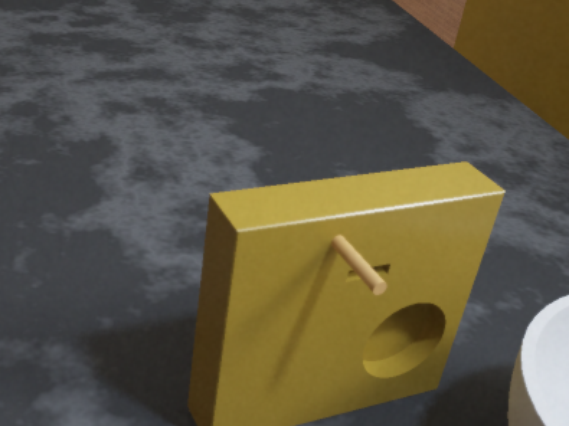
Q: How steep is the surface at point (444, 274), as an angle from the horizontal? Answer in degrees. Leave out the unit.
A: 90
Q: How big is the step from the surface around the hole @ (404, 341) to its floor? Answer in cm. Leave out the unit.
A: 1.0
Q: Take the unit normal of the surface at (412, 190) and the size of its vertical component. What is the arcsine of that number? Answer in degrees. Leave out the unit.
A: 90
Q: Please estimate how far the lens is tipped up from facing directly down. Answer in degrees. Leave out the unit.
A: 59
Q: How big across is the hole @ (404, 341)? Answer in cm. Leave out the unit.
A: 3.7
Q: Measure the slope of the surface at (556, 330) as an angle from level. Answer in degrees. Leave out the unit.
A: 86
